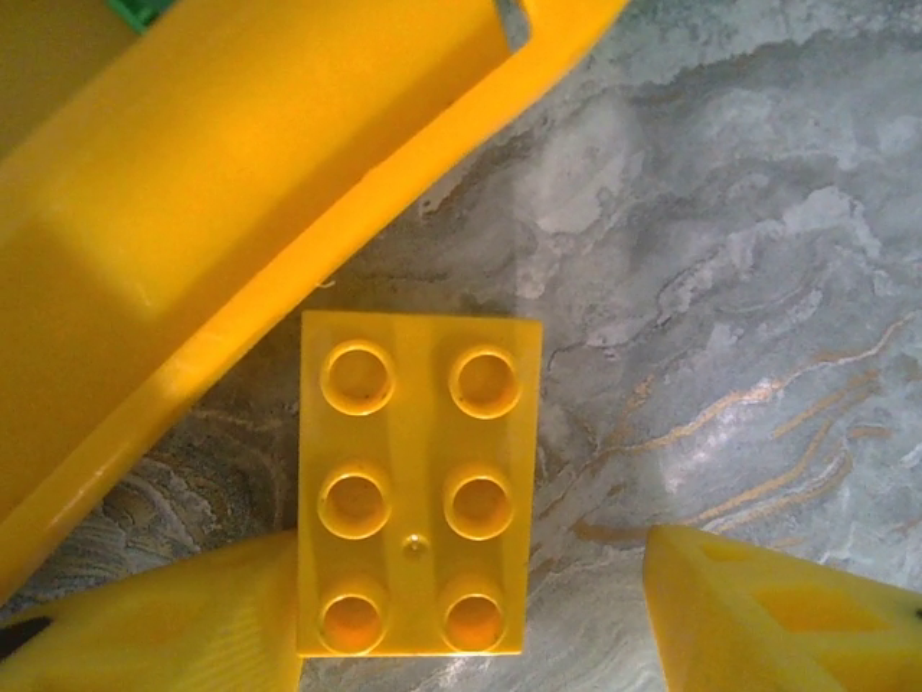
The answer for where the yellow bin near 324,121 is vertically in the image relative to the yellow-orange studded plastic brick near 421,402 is up.
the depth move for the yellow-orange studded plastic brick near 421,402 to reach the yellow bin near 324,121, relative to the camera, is closer
